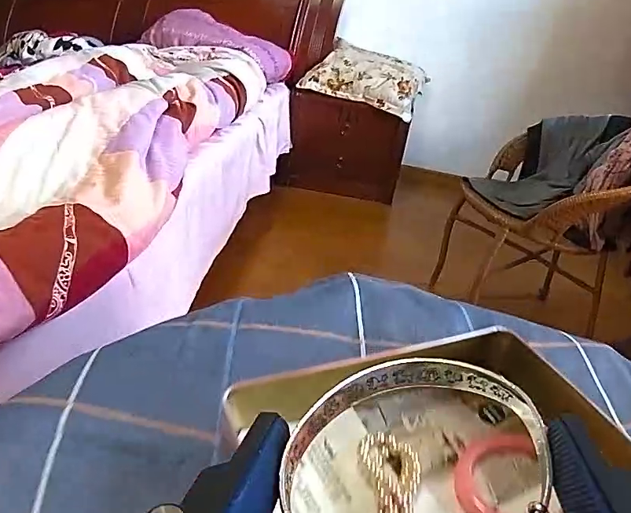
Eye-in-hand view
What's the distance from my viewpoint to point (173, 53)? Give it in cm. 168.3cm
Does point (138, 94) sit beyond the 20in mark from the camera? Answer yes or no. Yes
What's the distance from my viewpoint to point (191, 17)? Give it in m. 1.906m
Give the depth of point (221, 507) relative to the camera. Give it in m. 0.078m
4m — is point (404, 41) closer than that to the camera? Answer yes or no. Yes
